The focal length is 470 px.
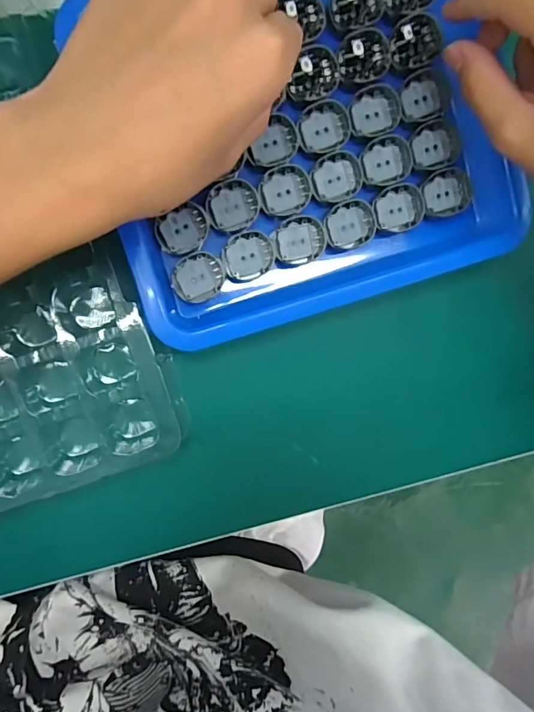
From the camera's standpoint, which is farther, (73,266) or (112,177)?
(73,266)

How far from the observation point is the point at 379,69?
0.882 ft

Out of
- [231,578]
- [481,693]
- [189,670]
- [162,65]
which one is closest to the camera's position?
[162,65]

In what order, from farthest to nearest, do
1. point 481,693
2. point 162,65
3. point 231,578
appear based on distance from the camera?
point 231,578
point 481,693
point 162,65

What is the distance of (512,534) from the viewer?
45.44 inches

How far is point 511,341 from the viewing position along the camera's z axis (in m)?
0.310

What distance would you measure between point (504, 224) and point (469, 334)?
6.7 centimetres

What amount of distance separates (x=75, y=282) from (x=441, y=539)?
104.5 cm

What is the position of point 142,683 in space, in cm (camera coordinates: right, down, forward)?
(-7.4, 19.5, 26.5)

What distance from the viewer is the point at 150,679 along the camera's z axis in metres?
0.265

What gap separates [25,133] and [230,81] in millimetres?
69

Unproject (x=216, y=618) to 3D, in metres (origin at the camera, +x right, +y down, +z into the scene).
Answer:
(-0.033, 0.167, 0.289)

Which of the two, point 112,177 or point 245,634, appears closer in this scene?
point 112,177

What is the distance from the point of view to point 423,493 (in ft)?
3.667

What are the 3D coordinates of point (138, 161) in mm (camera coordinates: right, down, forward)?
(-44, -65, 162)

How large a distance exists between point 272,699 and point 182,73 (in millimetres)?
255

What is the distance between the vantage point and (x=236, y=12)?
6.31 inches

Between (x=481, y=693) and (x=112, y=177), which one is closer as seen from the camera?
(x=112, y=177)

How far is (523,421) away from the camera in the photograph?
1.043ft

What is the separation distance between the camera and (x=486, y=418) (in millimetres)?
316

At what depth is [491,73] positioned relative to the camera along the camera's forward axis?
231 millimetres

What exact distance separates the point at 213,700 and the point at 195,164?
0.260 meters

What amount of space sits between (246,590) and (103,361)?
0.550 feet
